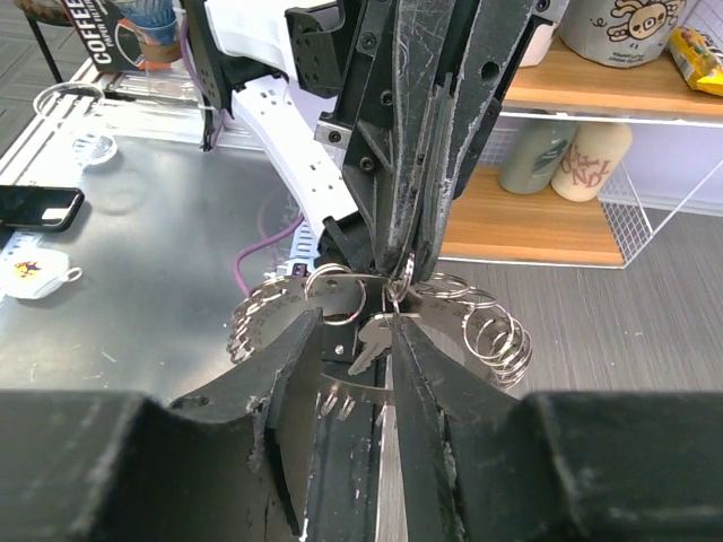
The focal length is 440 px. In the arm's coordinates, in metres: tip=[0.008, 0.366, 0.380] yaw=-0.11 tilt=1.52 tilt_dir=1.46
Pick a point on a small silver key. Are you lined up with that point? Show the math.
Small silver key: pixel (374, 340)
Going straight down, the gripper lands at: (332, 506)
Offset right in the picture: about 0.009 m
Offset up in the picture: about 0.008 m
Picture right, in the arm's axes = (cos(yaw), sin(yaw)) = (cos(-0.11), sin(-0.11)) = (0.994, -0.110)
Picture up, in the arm's axes = (-sin(yaw), cos(yaw)) = (0.110, 0.994)
Move = offset right * picture right + offset up * picture up = 0.009 * (0.994, -0.110) + 0.008 * (0.110, 0.994) = (0.010, 0.007) m
New position = tip + move = (0.008, 0.366) + (0.010, 0.007) = (0.018, 0.373) m
Distance to move = sqrt(0.010^2 + 0.007^2) = 0.012 m
Lined up (within 0.02 m)? 0.012 < 0.02, so yes
